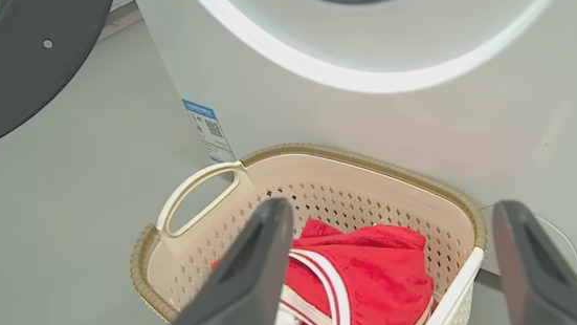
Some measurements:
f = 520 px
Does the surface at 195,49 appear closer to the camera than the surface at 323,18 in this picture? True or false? false
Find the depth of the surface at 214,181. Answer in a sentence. The z-distance from the camera to the surface at 214,181 is 29.4 inches.
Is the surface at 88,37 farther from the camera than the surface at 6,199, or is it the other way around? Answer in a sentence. Given the surface at 88,37 and the surface at 6,199, the farther one from the lens is the surface at 6,199.
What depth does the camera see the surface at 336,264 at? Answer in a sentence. The camera depth at the surface at 336,264 is 18.2 inches.
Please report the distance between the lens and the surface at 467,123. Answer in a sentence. From the lens, the surface at 467,123 is about 16.2 inches away.
